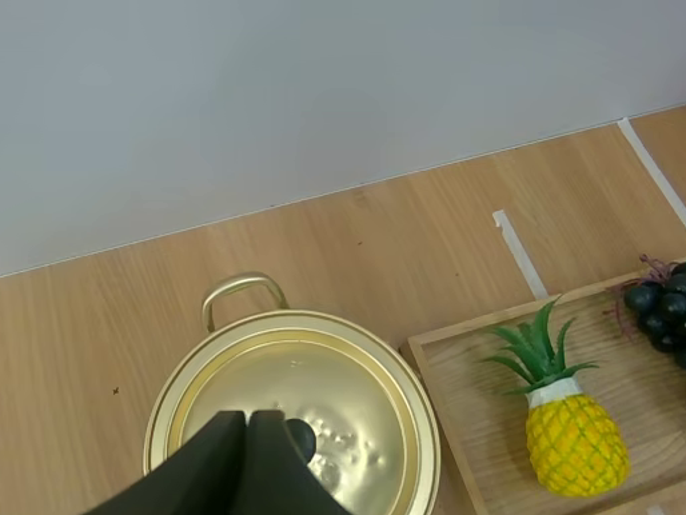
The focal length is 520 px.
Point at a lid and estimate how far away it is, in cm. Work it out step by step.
Location: (310, 366)
Endpoints: (179, 365), (438, 440)
Apparent span = sqrt((438 - 179)^2 + (440 - 365)^2) = 270 px
Real span ≈ 16.1 cm
Distance = focal length * real span / apparent span = 520 * 16.1 / 270 = 31.0 cm
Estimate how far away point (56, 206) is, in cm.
35.7
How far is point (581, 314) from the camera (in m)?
0.414
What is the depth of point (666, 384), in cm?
39.6
